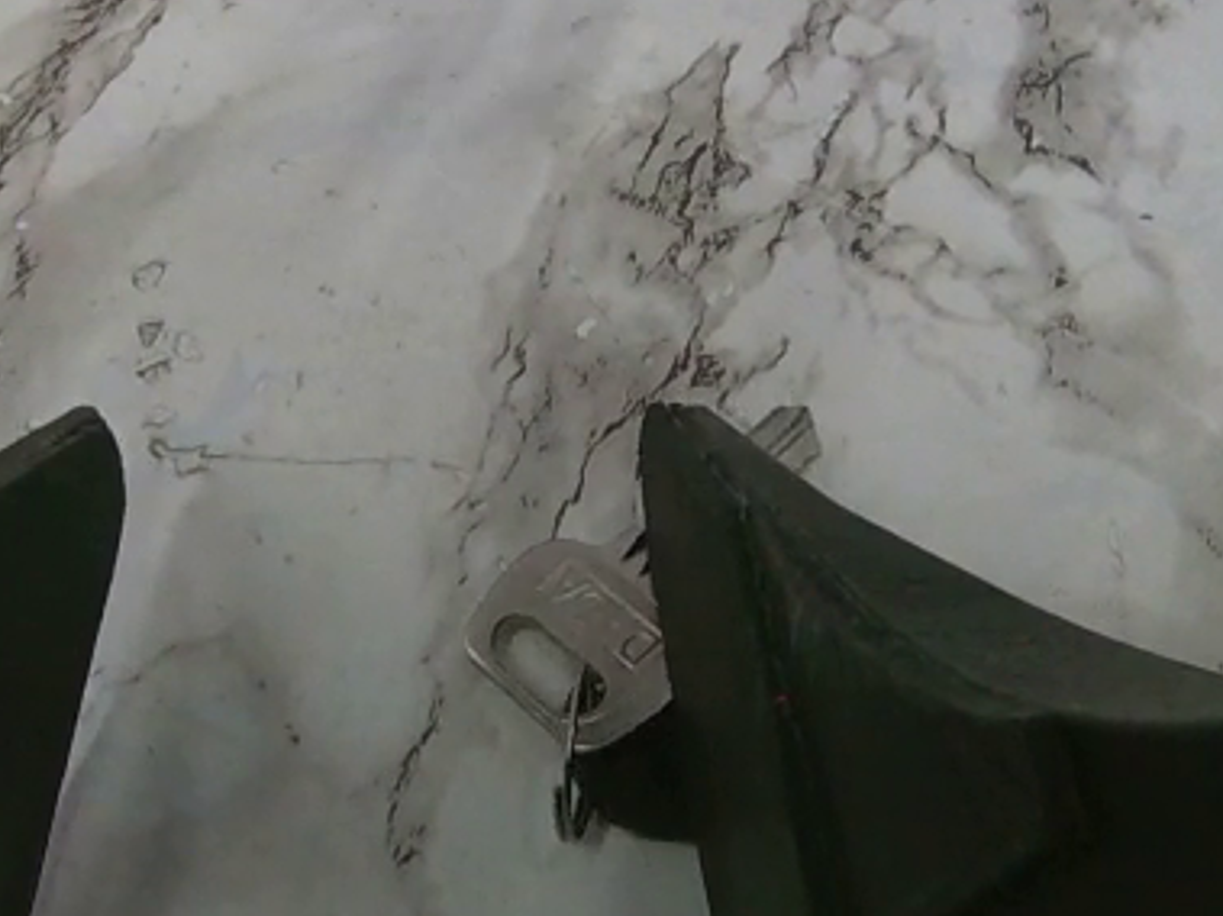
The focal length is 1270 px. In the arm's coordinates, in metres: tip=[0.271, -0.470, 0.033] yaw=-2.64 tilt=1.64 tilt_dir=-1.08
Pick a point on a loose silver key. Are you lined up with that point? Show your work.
Loose silver key: at (566, 646)
Where the gripper would land, going straight down: (406, 513)
Offset right in the image ≈ 0.019 m
Offset up in the image ≈ -0.021 m
Image right, in the arm's axes = (cos(yaw), sin(yaw)) = (cos(-2.64), sin(-2.64)) = (-0.877, -0.481)
Image up, in the arm's axes = (-sin(yaw), cos(yaw)) = (0.481, -0.877)
Move = offset right × image right + offset up × image up = 0.019 × (-0.877, -0.481) + (-0.021) × (0.481, -0.877) = (-0.027, 0.009) m
New position = tip + move = (0.271, -0.470) + (-0.027, 0.009) = (0.244, -0.461) m
Length of the move = √((-0.027)² + 0.009²) = 0.028 m
Lined up (within 0.02 m)? 0.028 ≥ 0.02, so no
